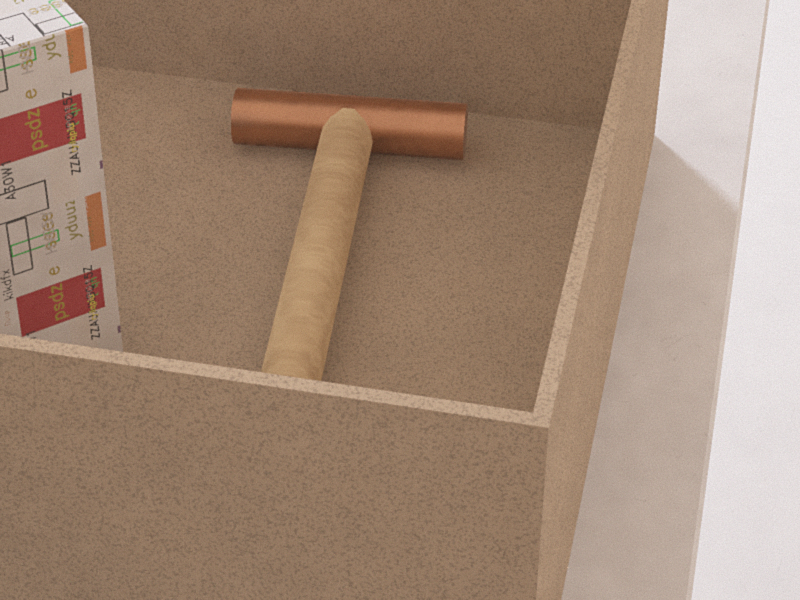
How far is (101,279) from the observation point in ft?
2.63

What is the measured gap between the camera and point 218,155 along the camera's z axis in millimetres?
948

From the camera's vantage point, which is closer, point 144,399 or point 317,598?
point 144,399

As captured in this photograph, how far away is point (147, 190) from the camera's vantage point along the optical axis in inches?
36.46

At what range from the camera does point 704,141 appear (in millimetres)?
965

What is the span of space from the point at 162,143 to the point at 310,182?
9.6 centimetres

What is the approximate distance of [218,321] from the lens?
0.85 meters

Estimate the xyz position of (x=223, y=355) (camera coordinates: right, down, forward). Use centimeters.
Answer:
(-7.4, 2.3, 83.6)

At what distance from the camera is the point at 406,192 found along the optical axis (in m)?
0.93

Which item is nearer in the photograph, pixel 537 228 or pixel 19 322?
pixel 19 322

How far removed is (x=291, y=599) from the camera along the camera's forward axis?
2.059ft

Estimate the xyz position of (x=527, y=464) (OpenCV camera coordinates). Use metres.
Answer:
(0.036, 0.047, 0.569)

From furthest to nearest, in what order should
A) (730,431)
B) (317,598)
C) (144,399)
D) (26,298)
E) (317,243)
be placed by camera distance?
1. (730,431)
2. (317,243)
3. (26,298)
4. (317,598)
5. (144,399)

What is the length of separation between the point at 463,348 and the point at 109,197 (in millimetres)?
193

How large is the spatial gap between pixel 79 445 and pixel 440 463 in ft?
0.37

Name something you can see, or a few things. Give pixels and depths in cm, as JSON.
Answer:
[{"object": "hammer", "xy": [333, 194], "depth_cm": 88.2}]

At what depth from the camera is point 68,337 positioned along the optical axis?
811mm

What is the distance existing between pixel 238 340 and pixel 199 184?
11.5 centimetres
